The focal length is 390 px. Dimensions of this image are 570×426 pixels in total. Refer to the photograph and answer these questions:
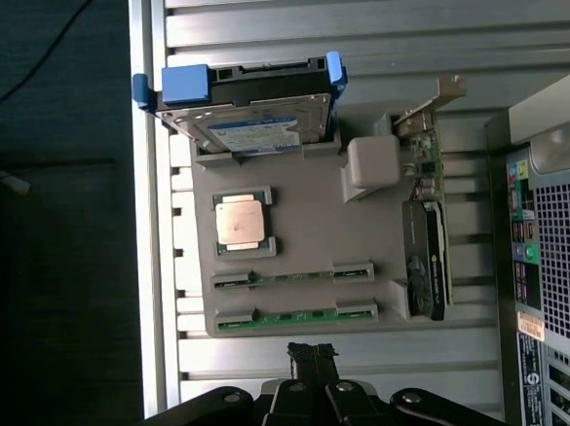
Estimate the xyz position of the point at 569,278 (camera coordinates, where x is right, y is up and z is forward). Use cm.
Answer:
(20.0, -4.6, 26.2)

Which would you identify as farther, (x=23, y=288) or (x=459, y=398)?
(x=23, y=288)

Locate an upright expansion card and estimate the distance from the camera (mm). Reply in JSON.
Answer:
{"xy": [426, 237], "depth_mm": 281}

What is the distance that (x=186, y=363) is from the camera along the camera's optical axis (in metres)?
0.37

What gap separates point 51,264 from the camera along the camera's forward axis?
1281 mm

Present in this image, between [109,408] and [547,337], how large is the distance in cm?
133.0

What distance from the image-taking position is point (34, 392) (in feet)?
4.15

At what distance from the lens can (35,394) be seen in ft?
4.15

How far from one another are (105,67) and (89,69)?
6.0 cm

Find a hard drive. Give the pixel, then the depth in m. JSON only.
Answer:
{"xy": [247, 110], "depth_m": 0.227}

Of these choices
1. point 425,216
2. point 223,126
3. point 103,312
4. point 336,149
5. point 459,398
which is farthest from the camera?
point 103,312

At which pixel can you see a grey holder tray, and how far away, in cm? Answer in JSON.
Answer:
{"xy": [304, 237], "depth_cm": 35.8}

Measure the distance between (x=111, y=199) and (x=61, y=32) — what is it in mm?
622

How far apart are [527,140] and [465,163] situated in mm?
77

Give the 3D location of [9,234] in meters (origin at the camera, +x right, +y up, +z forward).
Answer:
(-0.930, -0.074, 1.302)

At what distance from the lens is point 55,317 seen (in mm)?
1270

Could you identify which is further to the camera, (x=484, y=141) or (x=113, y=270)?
(x=113, y=270)

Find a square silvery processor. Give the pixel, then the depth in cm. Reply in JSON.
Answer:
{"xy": [243, 222], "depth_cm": 34.9}

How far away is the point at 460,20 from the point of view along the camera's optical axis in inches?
14.43

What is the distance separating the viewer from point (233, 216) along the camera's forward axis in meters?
0.35

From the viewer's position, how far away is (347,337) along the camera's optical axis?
361 mm
